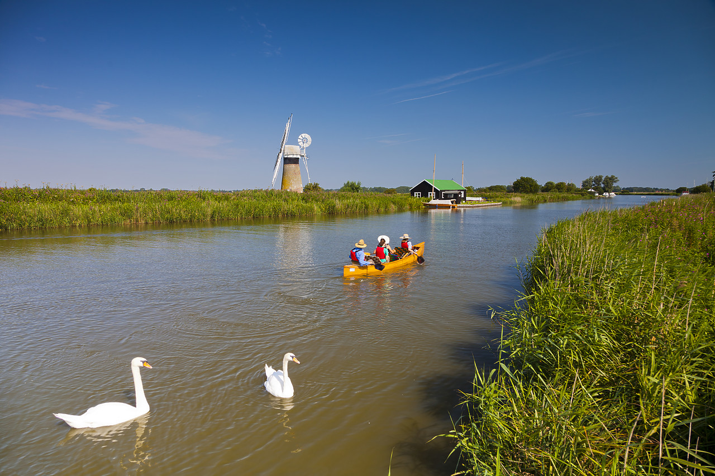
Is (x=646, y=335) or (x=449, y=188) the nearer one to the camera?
(x=646, y=335)

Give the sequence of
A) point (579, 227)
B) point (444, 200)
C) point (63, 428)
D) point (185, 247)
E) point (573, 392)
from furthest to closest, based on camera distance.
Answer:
point (444, 200), point (185, 247), point (579, 227), point (63, 428), point (573, 392)

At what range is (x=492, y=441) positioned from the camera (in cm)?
336

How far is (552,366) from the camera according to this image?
431cm

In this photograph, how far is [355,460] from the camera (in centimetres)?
405

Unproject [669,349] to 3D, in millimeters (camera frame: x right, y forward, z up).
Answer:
(3110, 3609, -1108)

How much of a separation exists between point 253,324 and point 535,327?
18.2 feet

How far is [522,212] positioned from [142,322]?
4718cm

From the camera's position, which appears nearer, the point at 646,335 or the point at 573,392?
the point at 573,392

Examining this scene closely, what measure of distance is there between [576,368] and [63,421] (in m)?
6.45

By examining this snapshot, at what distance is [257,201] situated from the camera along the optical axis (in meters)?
33.2

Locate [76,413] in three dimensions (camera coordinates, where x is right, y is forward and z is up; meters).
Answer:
(-3.78, 4.87, -2.36)

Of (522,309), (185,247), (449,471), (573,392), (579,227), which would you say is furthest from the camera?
(185,247)

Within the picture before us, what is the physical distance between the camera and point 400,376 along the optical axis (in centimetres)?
581

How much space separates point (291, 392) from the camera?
5.14 m

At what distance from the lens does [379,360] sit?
20.9ft

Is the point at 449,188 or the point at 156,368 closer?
the point at 156,368

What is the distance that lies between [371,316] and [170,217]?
23.0 m

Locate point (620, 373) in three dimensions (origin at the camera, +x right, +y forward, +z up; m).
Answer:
(2.82, 3.87, -1.45)

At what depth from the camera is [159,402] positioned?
508cm

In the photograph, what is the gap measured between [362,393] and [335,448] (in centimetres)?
115

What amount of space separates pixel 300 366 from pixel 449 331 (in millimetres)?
3234

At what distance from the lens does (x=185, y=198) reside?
96.9 feet
